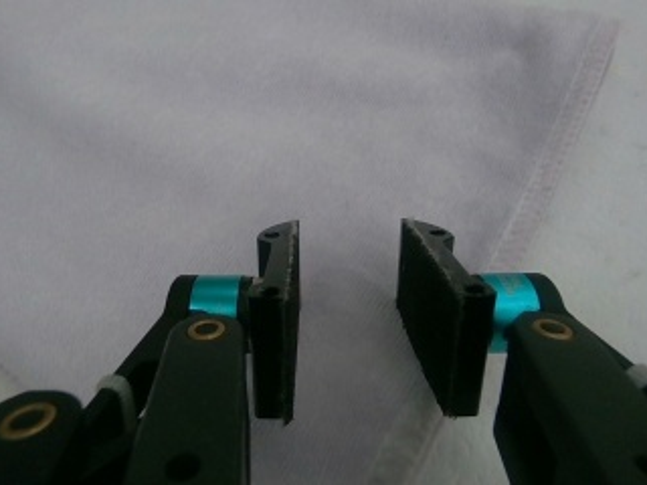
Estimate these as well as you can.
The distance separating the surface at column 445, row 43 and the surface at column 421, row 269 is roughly 12 centimetres.
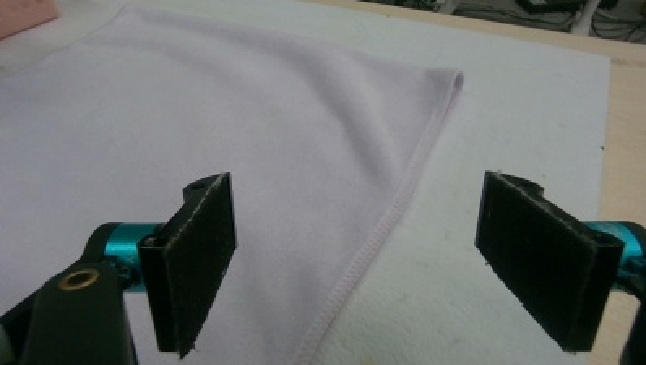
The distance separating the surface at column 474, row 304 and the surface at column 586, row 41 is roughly 33 centimetres.
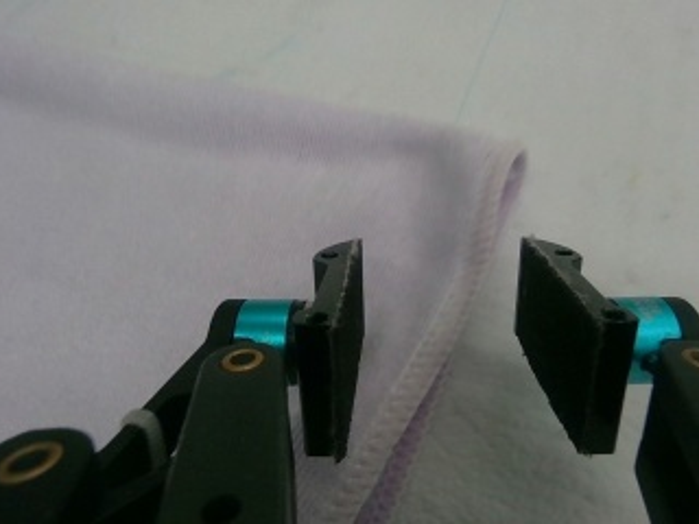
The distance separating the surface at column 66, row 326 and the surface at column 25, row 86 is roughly 11 centimetres.
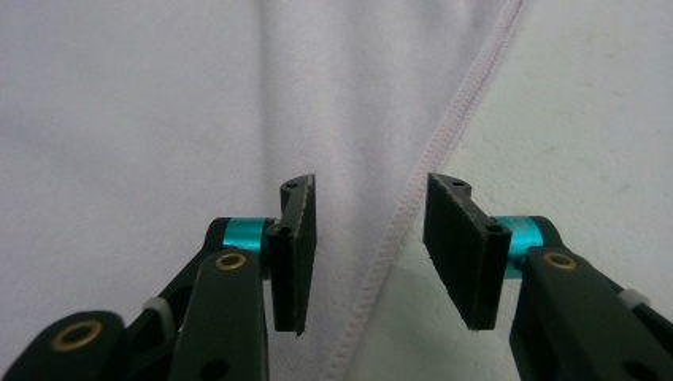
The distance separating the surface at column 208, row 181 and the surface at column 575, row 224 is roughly 14 centimetres.
